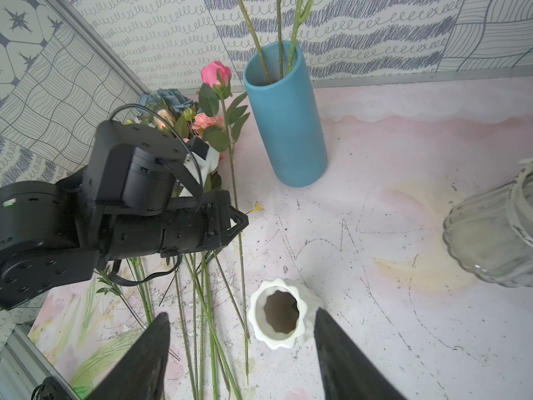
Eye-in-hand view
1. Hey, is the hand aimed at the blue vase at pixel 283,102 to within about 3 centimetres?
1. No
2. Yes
1.
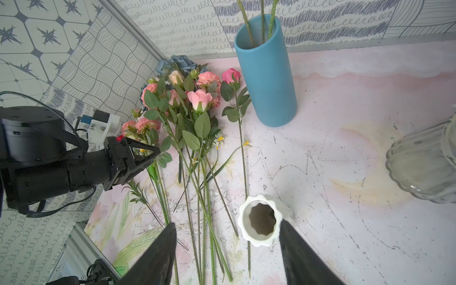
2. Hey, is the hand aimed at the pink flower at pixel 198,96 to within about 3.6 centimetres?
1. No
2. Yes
1.
